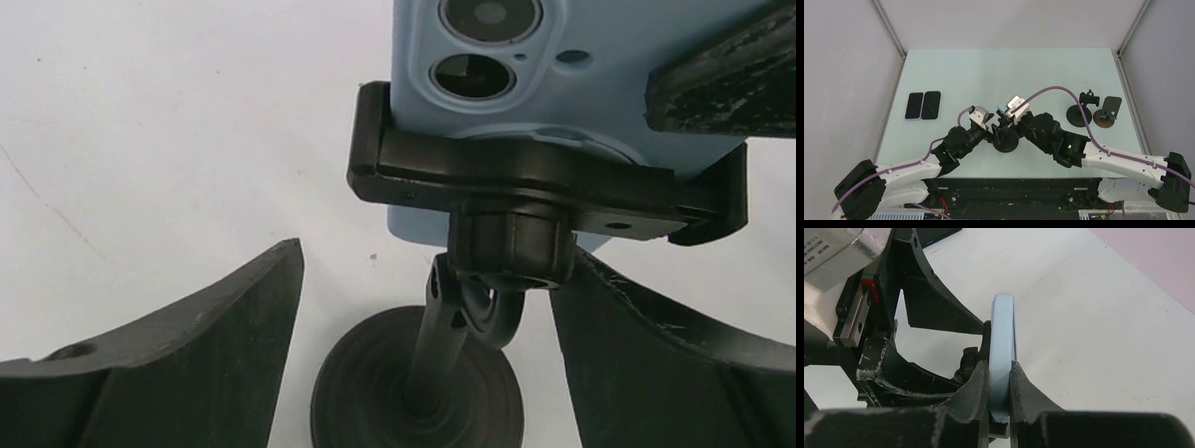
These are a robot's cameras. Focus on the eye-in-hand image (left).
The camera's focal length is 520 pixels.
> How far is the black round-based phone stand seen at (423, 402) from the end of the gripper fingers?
The black round-based phone stand seen at (423, 402) is 14.4 cm away.
